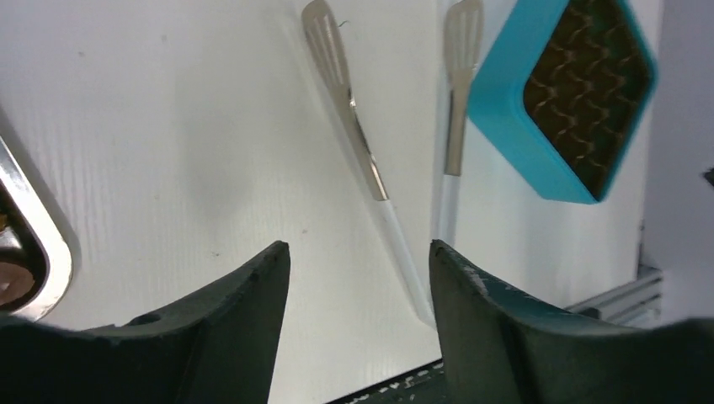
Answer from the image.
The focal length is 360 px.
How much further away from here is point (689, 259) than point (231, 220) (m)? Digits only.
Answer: 0.335
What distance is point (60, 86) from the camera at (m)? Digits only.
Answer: 0.195
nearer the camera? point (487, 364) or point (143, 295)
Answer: point (487, 364)
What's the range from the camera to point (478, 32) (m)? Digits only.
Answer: 0.342
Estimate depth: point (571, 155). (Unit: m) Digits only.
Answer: 0.372
